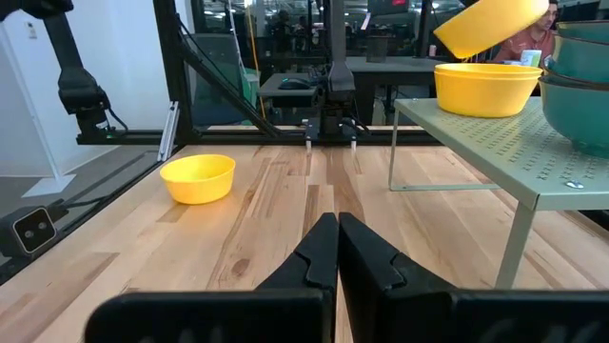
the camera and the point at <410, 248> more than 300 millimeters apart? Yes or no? Yes.
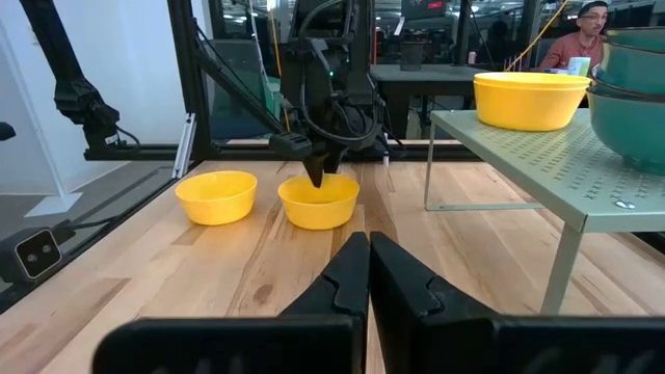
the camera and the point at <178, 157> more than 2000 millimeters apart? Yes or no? No.
